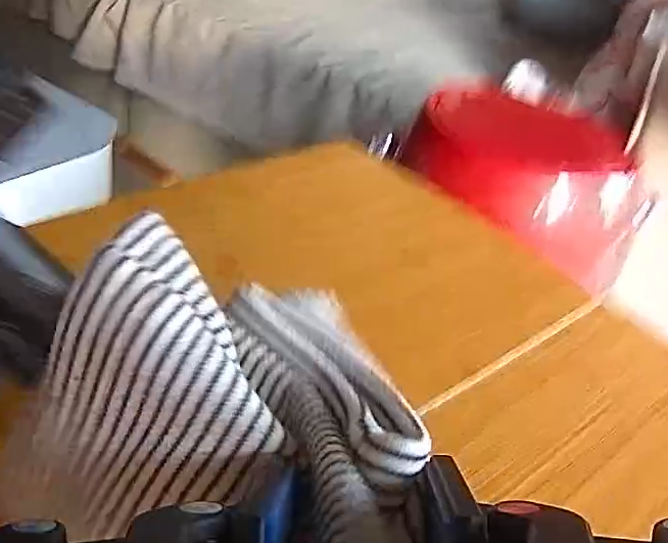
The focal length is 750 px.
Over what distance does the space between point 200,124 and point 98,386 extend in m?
1.314

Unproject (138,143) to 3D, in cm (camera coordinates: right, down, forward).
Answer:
(-41.8, -27.4, 158.4)

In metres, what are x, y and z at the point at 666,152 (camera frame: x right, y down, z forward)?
(0.391, -0.142, 0.835)

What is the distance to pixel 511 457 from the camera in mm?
384

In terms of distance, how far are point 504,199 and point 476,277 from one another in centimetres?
14.6

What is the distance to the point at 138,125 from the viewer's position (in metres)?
1.574

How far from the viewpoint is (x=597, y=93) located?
977 millimetres

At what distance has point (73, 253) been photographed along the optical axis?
0.470 metres

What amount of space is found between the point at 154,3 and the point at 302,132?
1.573 feet

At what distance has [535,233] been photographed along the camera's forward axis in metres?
0.649

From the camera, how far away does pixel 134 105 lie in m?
1.556

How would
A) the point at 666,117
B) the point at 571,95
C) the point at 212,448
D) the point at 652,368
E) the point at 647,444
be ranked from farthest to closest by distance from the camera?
the point at 571,95, the point at 666,117, the point at 652,368, the point at 647,444, the point at 212,448

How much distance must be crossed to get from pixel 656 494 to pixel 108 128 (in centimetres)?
78.3

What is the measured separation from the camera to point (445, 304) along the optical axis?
0.492 meters

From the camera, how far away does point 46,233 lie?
48.6 centimetres

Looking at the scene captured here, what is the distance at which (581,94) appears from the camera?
1.015 meters

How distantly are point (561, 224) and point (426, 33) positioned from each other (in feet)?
2.541

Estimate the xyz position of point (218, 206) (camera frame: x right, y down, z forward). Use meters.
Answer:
(-0.085, -0.048, 0.555)

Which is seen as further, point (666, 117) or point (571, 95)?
point (571, 95)

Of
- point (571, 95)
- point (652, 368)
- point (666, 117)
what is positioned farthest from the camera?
point (571, 95)

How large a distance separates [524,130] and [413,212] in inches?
8.07

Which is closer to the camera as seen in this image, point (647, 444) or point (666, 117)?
point (647, 444)
